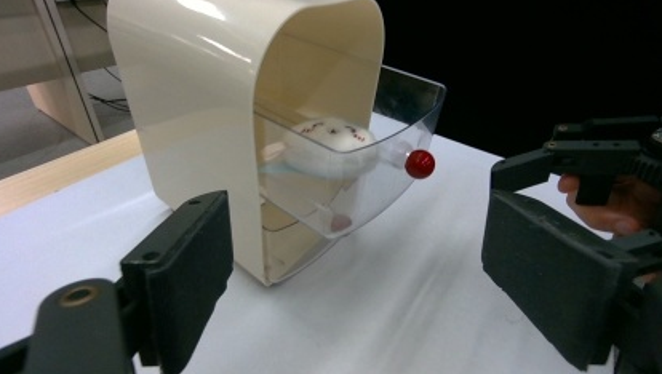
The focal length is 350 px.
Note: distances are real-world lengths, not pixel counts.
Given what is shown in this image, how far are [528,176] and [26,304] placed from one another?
1.229 feet

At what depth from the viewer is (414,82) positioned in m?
0.245

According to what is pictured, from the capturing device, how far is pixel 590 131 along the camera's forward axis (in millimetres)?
223

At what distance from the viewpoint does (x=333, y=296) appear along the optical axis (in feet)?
0.956

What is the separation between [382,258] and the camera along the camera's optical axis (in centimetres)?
32.9

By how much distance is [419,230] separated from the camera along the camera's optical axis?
36.2cm

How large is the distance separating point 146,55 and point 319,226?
0.522 feet

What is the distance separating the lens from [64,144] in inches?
64.25

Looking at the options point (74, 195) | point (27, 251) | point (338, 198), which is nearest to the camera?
point (338, 198)

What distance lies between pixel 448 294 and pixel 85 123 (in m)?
1.788

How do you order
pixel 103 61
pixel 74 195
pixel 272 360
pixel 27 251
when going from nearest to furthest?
pixel 272 360 → pixel 27 251 → pixel 74 195 → pixel 103 61

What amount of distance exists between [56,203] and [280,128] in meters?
0.312

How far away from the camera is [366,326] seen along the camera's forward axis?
272 millimetres

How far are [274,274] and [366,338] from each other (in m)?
0.086

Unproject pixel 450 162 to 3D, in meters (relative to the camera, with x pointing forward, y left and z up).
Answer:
(0.472, -0.162, 0.034)

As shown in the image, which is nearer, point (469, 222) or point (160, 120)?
point (160, 120)

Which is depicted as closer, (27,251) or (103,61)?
(27,251)

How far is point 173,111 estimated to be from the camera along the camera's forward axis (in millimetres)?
235

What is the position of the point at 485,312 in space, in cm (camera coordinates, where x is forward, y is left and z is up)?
(29.1, -13.0, -10.6)

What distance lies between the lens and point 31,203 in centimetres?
34.6

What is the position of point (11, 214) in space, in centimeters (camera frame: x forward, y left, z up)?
(33.1, 30.7, -2.7)

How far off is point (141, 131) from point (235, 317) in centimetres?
16.9

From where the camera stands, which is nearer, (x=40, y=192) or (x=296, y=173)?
(x=296, y=173)
